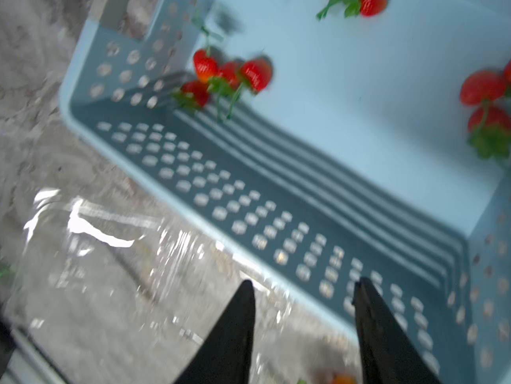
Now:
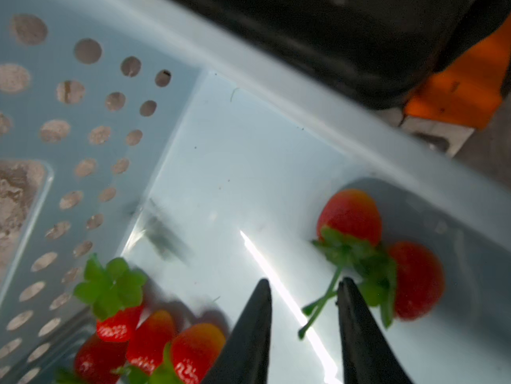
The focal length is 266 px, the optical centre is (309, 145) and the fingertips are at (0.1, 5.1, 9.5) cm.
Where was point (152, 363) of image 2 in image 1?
[229, 78]
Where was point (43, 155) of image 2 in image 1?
out of view
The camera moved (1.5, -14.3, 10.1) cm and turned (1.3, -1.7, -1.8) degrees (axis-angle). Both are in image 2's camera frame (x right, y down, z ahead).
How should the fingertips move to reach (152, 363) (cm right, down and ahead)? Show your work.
Same point in image 1: (229, 78)
Lens distortion: small, but non-square pixels can throw off triangulation
Depth ≈ 12.3 cm
Right of the camera ≈ -7.3 cm
Down from the camera ≈ 9.4 cm
From the fingertips = (right, down, depth) − fingertips = (-7.3, 9.4, 12.3) − (0.1, 5.1, 9.5) = (-7.4, 4.3, 2.8) cm
Between the fingers? no
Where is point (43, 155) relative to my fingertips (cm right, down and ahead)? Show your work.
Same point in image 1: out of view, so can't triangulate
Depth ≈ 9.6 cm
Right of the camera = (x − centre x) × depth / focal length = (43 − 309) × 9.6 / 266 = -9.6 cm
Down from the camera = (y − centre y) × depth / focal length = (155 − 145) × 9.6 / 266 = 0.4 cm
From the fingertips = (right, down, depth) − fingertips = (-9.6, 0.4, 9.6) − (0.1, 5.1, 9.5) = (-9.7, -4.7, 0.1) cm
Between the fingers? no
